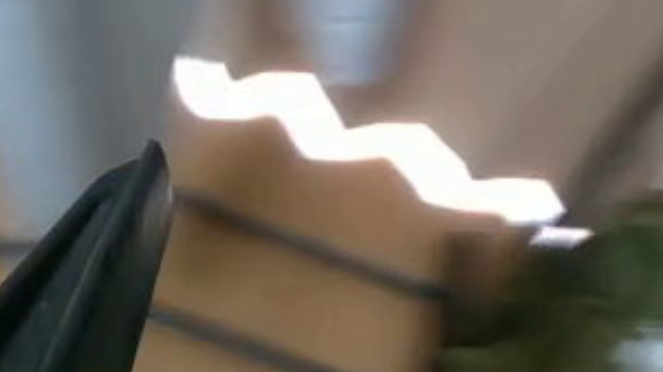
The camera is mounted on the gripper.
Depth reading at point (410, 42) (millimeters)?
855

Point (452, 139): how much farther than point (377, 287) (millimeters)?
126

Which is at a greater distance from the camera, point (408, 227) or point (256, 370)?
point (408, 227)

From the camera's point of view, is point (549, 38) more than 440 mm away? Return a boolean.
true

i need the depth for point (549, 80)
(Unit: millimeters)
831

